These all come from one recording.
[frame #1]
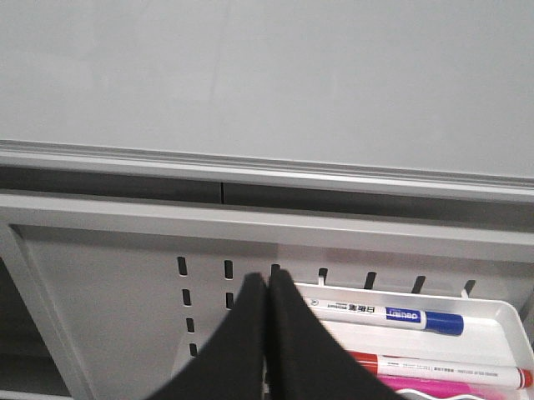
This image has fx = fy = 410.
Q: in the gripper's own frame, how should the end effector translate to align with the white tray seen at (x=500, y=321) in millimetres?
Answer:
right: 192, down: 148
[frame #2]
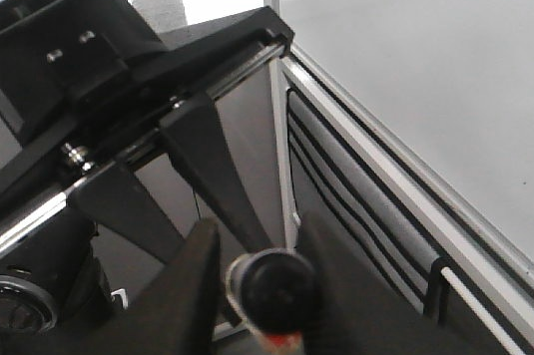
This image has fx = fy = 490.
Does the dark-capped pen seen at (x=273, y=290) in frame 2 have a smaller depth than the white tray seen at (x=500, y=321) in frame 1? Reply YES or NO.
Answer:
YES
